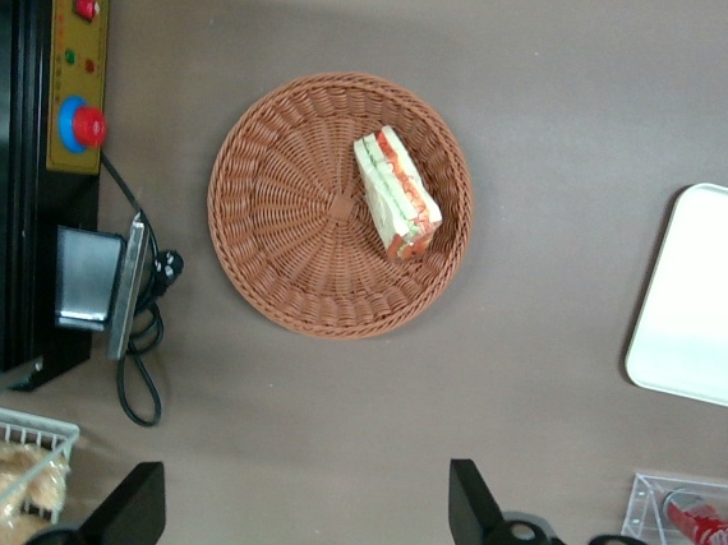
The z-distance from the camera to the spot at pixel (521, 151) is 58.7 cm.
In this image, the depth of the basket at (284, 213) is roughly 58.1 cm.
The straight-line distance between the basket at (284, 213) and the spot at pixel (563, 15) is 40.0 cm.
Between the spot at pixel (585, 238) and the spot at pixel (36, 278), the greater distance from the camera belongs to the spot at pixel (585, 238).
The spot at pixel (271, 15) appears at a camera distance of 56.8 cm.
